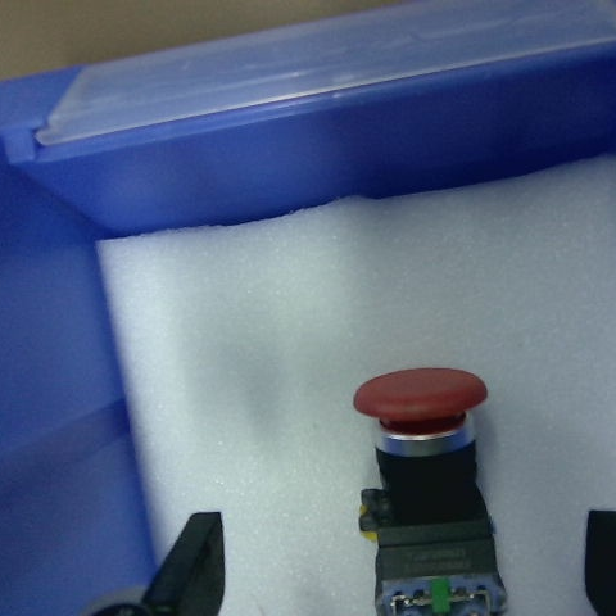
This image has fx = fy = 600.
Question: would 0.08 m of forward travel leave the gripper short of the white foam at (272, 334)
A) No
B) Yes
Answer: A

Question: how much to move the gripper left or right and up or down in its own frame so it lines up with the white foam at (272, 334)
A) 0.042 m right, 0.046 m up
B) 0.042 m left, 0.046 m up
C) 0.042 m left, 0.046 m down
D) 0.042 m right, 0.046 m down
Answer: B

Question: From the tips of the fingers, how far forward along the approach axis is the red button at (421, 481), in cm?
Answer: 0.6 cm

